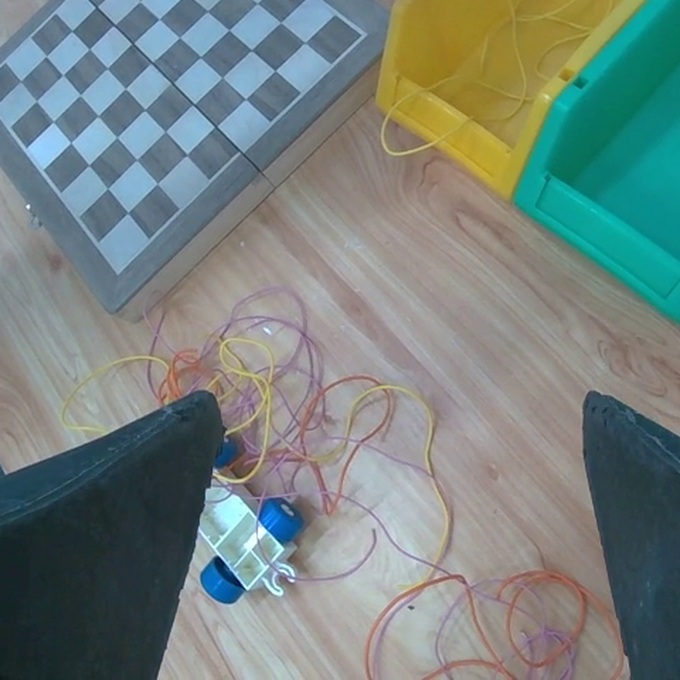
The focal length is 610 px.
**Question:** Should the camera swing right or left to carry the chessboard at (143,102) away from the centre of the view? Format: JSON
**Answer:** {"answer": "right"}

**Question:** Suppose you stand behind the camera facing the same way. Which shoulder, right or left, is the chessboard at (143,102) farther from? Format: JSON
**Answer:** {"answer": "right"}

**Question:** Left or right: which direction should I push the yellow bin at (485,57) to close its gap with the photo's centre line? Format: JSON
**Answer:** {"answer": "left"}

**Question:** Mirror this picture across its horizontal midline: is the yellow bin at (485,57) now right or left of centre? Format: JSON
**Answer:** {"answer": "right"}

